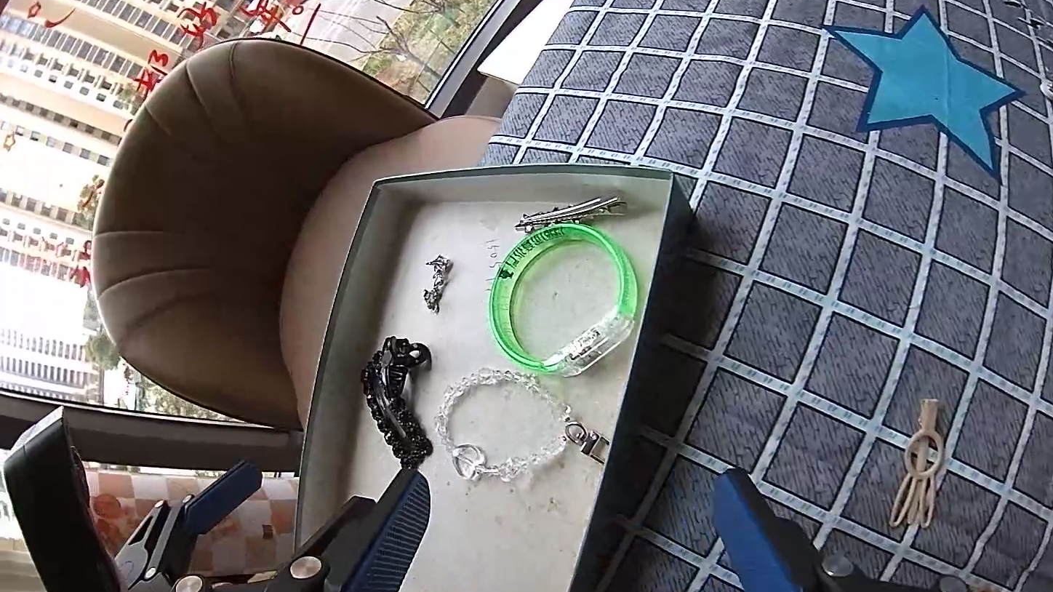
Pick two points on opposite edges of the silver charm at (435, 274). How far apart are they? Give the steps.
True size: about 3.2 cm
Edge pixels: (426, 305), (441, 256)
Size in the image = sqrt((441 - 426)^2 + (305 - 256)^2) = 51 px
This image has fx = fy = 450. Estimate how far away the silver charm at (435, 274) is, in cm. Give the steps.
Depth = focal length * true size / size in the image = 450 * 3.2 / 51 = 28.2 cm
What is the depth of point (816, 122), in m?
0.183
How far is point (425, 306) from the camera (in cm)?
27.3
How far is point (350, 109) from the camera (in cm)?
48.5
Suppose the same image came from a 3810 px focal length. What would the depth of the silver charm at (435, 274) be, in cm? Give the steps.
Depth = focal length * true size / size in the image = 3810 * 3.2 / 51 = 239.1 cm
